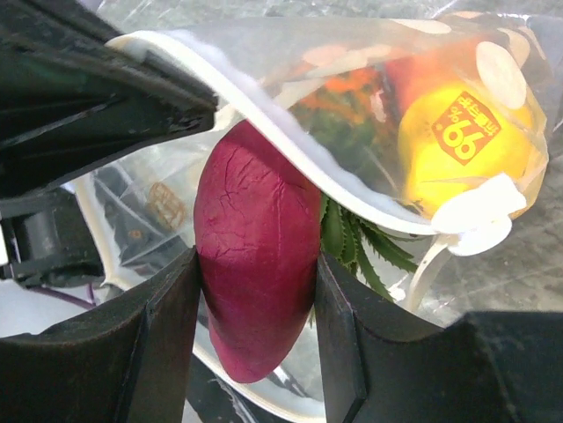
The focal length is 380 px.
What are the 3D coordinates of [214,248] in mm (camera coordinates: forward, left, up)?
(125, 22, -12)

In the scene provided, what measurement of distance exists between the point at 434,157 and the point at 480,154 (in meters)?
0.016

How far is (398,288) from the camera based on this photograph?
31.6 cm

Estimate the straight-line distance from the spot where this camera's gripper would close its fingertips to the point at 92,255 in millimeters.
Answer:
244

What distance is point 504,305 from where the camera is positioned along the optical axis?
0.935 ft

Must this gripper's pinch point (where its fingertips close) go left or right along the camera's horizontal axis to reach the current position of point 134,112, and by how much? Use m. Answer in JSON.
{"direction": "left", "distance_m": 0.042}

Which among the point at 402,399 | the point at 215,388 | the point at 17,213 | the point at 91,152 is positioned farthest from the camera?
the point at 215,388

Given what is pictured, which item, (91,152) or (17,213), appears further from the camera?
(17,213)

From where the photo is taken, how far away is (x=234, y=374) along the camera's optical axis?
0.493ft

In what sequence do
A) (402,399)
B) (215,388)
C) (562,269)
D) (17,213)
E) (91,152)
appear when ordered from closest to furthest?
(402,399)
(91,152)
(562,269)
(17,213)
(215,388)

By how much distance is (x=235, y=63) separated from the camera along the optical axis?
10.6 cm

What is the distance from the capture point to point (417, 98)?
128 millimetres

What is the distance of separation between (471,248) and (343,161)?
0.131 ft

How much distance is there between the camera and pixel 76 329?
71mm

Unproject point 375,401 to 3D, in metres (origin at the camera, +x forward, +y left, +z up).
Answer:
(0.063, -0.015, -0.031)

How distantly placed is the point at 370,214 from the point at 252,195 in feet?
0.126

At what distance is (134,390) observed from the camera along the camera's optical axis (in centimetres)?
7.2

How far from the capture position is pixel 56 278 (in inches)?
12.73

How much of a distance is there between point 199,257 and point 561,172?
0.883ft

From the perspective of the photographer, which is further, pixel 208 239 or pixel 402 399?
pixel 208 239

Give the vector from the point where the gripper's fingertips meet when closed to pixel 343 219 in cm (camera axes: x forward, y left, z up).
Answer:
(7.0, -4.4, 1.3)

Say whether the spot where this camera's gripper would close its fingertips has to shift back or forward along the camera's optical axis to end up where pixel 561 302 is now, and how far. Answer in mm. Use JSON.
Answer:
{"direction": "forward", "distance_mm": 120}

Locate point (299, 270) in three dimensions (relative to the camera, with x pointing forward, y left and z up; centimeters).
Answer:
(12.5, -0.6, -1.9)

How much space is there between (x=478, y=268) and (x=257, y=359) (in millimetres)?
221

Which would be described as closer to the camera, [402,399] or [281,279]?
[402,399]

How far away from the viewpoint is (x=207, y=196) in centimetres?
12.8

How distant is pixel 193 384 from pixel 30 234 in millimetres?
221
